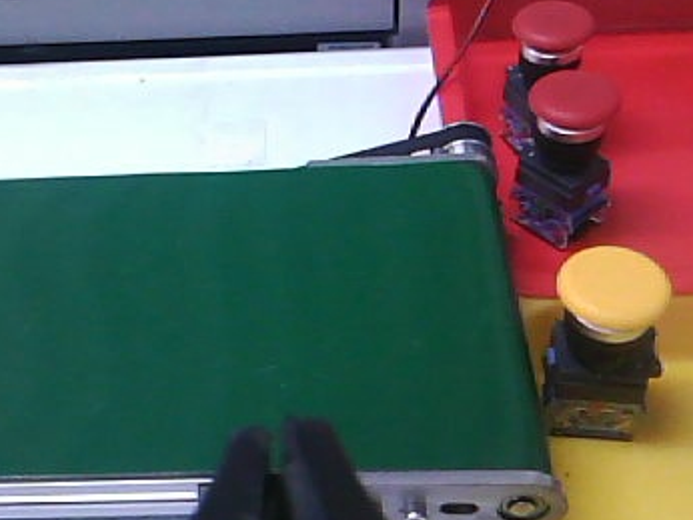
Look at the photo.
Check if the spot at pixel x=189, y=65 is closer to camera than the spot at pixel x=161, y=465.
no
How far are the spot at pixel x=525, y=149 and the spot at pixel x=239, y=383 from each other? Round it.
roughly 20cm
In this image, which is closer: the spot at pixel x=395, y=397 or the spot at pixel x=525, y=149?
the spot at pixel x=395, y=397
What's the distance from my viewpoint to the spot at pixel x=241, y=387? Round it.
roughly 33cm
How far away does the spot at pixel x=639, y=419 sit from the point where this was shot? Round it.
roughly 38cm
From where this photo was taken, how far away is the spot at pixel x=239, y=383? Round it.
roughly 33cm
